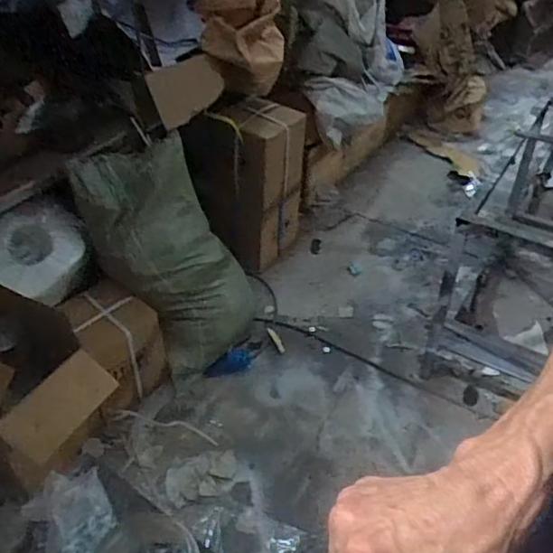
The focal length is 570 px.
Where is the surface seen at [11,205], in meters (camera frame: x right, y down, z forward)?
(-0.683, -0.183, 1.466)

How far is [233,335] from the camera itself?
1.844 metres

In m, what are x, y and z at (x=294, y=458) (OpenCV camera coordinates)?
(0.049, 0.511, 1.600)

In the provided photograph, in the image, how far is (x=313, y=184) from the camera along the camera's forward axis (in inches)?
93.58

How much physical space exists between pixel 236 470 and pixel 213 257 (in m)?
0.624

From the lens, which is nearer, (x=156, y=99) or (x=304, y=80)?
(x=156, y=99)

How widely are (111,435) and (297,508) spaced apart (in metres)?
0.563

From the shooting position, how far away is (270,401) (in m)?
1.752

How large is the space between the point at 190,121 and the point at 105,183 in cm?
33.7

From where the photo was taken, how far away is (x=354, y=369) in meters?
1.841

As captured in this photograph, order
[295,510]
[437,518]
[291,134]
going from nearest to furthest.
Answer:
[437,518], [295,510], [291,134]

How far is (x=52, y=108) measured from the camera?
1484 millimetres

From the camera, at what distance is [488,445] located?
326mm

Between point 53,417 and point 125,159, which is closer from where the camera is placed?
point 53,417

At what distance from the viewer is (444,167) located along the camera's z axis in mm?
2711

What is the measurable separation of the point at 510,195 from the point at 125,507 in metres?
2.027

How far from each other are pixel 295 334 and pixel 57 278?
0.794 m

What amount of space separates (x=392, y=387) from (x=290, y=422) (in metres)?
0.346

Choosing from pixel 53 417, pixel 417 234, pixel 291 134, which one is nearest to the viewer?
pixel 53 417

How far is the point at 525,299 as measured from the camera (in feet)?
6.693

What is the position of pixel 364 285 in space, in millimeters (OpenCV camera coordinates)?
(328, 35, 2119)

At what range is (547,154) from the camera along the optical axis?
2.477 m

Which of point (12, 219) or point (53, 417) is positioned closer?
point (53, 417)
